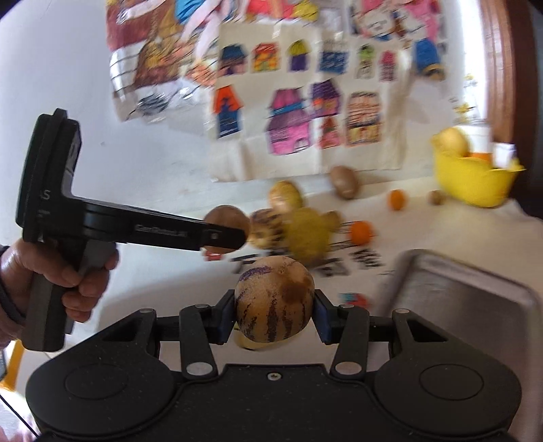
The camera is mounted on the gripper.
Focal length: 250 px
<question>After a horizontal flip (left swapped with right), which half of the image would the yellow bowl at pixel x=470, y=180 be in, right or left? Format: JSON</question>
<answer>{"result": "left"}</answer>
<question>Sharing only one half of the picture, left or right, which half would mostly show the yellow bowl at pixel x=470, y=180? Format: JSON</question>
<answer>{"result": "right"}</answer>
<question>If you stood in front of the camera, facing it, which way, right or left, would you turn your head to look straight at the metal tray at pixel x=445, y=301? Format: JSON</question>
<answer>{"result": "left"}</answer>
